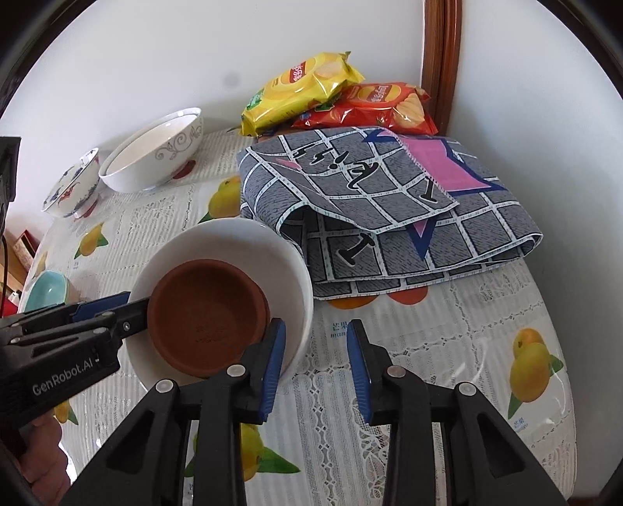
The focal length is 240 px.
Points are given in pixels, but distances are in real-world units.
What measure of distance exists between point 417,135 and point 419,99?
0.222 feet

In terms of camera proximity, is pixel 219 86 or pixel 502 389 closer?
pixel 502 389

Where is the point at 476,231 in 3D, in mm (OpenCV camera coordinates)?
(133, -28, 166)

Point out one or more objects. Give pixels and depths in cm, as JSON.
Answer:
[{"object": "white bowl", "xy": [234, 249], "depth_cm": 15.5}]

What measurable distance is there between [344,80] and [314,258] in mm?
222

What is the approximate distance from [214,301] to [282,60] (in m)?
0.423

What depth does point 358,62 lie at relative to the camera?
32.8cm

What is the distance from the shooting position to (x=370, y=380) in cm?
7.0

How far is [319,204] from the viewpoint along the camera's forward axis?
131 millimetres

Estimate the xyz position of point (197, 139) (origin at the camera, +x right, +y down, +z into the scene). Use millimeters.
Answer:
(-173, -184, 283)

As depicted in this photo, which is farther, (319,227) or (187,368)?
(319,227)

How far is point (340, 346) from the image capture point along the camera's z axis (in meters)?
0.159

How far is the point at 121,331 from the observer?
94mm

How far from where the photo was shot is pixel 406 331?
16.0cm

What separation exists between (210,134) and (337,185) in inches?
13.24

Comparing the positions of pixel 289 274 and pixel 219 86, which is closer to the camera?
pixel 289 274

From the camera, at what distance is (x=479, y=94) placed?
10.52 inches

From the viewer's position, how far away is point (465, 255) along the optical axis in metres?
0.162
